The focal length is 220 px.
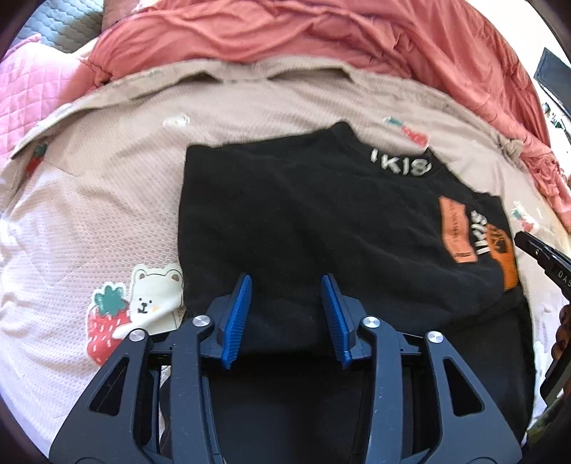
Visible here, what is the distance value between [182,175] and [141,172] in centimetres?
4.5

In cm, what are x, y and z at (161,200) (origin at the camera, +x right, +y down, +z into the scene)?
(-10.3, -2.3, 16.2)

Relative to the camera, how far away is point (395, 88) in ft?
1.055

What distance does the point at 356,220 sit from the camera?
15.1 cm

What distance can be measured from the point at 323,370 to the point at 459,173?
316mm

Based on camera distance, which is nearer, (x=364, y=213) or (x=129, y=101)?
(x=364, y=213)

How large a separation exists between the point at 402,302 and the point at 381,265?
0.093 ft

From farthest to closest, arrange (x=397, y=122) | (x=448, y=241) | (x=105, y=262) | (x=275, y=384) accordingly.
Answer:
(x=397, y=122), (x=448, y=241), (x=105, y=262), (x=275, y=384)

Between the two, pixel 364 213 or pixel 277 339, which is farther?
pixel 364 213

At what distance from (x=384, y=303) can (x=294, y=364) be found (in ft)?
0.211

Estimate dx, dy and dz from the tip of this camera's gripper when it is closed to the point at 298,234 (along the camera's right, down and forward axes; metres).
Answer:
(0.009, -0.031, 0.003)

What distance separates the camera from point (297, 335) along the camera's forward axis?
0.104m

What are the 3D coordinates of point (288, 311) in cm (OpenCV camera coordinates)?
(0.2, 4.5, 11.2)

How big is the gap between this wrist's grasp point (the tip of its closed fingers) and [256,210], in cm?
5.0

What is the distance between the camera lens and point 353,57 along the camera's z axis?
1.117 ft

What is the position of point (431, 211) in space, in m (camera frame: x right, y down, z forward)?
(0.140, -0.016, 0.175)

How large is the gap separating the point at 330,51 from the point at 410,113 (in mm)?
197

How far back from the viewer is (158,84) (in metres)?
0.224

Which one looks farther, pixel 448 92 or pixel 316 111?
pixel 448 92

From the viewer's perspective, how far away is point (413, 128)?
0.894 feet

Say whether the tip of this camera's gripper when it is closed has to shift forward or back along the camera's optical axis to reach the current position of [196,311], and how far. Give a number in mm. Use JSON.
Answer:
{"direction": "back", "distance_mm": 24}

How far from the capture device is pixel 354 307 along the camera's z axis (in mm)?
88

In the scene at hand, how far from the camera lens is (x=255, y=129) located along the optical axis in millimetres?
210

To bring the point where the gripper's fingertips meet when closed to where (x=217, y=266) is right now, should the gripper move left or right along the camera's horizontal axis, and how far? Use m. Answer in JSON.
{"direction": "left", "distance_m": 0.039}

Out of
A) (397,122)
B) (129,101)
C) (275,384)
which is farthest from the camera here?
(397,122)

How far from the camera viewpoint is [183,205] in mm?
146

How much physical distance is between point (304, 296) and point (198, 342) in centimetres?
6.5
